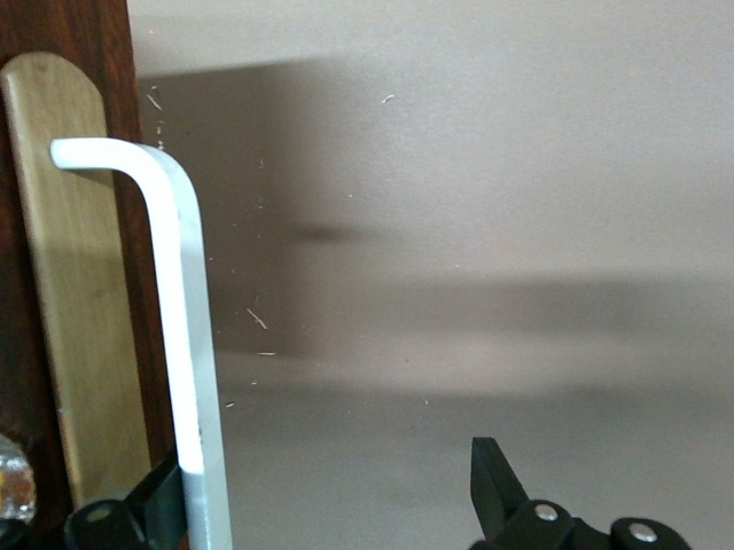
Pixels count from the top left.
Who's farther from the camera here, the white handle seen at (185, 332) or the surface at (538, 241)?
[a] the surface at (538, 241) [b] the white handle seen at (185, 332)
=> [a]
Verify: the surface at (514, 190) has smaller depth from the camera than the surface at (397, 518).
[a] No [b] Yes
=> [b]
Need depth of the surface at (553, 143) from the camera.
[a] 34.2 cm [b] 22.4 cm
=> [b]
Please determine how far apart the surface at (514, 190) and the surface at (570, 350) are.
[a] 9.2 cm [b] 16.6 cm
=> [a]
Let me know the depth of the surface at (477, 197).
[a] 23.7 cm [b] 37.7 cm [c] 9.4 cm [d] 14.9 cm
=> [a]
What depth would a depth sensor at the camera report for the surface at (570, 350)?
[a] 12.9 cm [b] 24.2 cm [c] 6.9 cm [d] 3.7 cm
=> [b]
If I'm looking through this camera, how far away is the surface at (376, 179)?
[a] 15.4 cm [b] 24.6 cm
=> [b]
